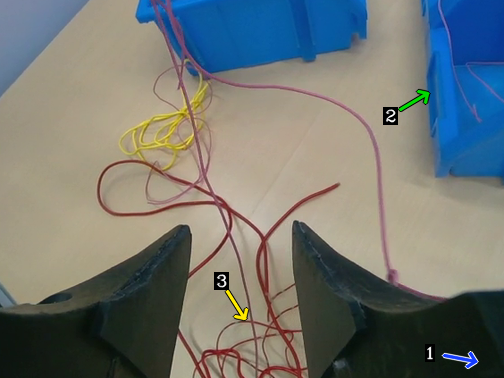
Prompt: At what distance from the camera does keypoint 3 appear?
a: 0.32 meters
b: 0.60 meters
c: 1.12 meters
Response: a

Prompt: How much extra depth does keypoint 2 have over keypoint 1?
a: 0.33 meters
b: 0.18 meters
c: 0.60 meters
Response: a

